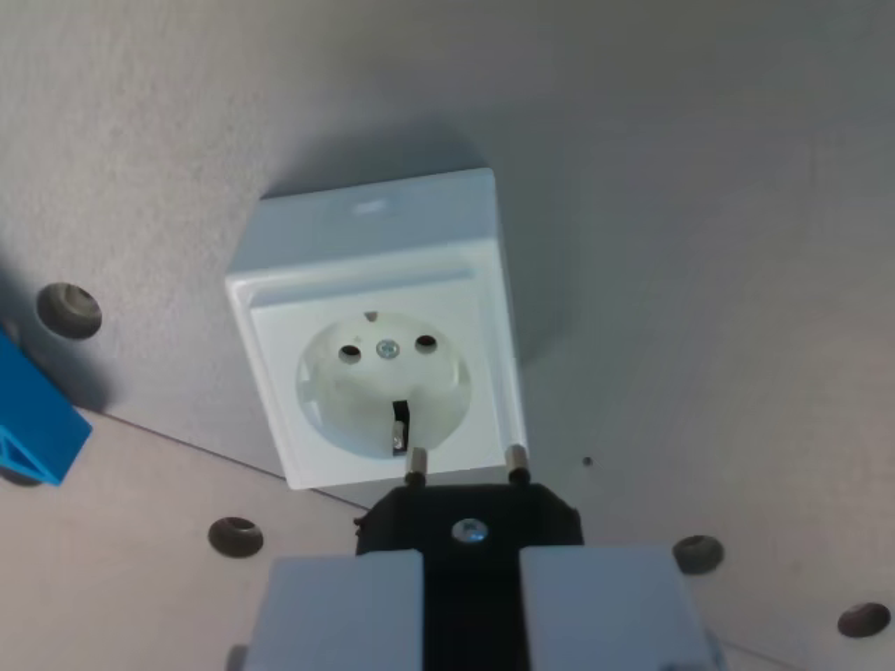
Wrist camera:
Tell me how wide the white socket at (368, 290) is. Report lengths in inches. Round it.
2 inches
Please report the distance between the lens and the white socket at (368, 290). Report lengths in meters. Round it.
0.19 meters
